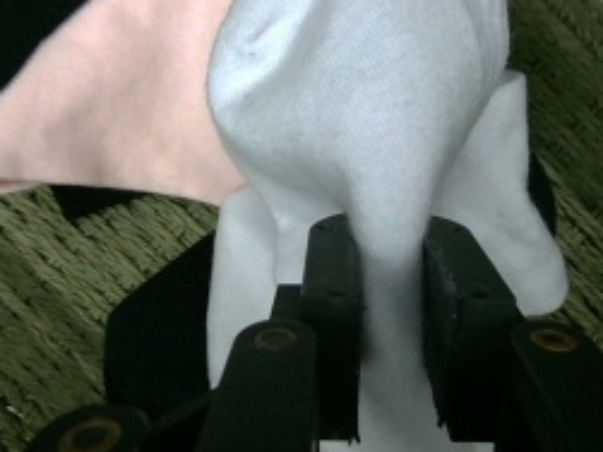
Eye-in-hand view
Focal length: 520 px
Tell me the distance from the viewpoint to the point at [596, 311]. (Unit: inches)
7.4 inches
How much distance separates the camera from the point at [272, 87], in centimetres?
10.6 centimetres
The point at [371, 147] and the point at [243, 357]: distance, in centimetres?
4.6 centimetres
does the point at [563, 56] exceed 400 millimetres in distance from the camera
nope
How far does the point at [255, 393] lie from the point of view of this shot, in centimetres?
6.1 centimetres
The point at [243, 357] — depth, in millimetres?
68 millimetres
